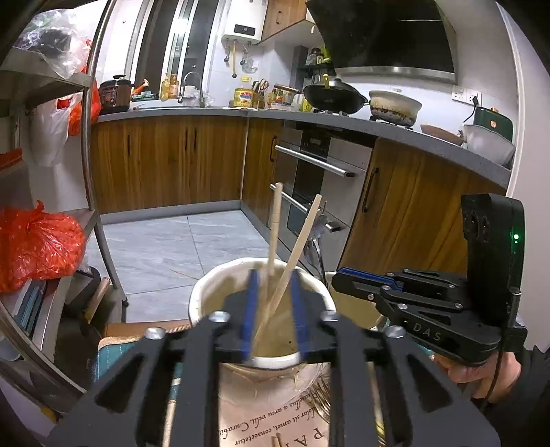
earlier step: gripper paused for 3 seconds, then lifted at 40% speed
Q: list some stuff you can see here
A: cream container, wooden sticks, red plastic bags, wok, cabinets, oven, faucet
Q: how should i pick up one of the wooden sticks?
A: grip it near the top and lift it straight up so the container doesn't tip.
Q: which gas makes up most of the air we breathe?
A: nitrogen
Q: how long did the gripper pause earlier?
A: 3 seconds
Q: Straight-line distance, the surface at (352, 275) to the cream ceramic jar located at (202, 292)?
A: About 118 mm
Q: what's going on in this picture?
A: a black gripper is reaching toward a cream container holding wooden sticks in a kitchen, with a hand holding a black device on the right.
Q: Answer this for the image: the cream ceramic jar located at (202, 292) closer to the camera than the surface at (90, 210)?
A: Yes
